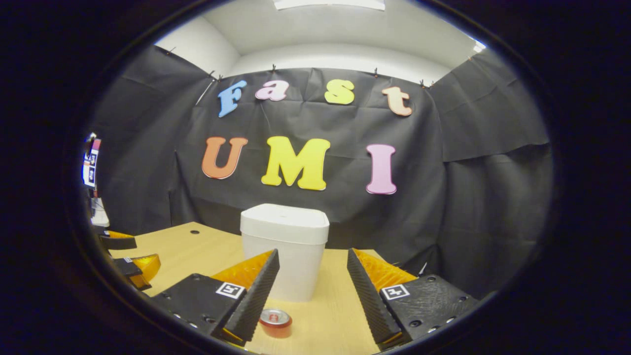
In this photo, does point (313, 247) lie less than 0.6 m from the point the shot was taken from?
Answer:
Yep.
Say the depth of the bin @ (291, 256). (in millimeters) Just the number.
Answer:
301
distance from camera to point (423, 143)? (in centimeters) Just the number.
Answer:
74.7
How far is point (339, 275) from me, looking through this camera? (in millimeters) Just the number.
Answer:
499
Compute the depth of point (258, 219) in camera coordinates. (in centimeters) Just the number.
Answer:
30.2
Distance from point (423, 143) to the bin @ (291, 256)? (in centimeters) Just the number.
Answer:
92.5
